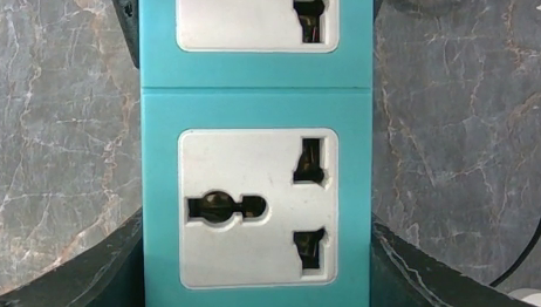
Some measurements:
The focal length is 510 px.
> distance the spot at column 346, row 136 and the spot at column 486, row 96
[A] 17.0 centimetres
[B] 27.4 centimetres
[A]
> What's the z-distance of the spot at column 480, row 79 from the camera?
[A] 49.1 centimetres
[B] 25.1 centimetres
[B]
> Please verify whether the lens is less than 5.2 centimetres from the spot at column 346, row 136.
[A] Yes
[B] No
[B]
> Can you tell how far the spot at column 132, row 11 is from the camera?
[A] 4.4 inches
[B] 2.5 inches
[A]
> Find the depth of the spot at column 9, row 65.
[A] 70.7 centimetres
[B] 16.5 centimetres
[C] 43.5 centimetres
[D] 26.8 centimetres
[D]
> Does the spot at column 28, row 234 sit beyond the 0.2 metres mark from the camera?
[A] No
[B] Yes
[B]
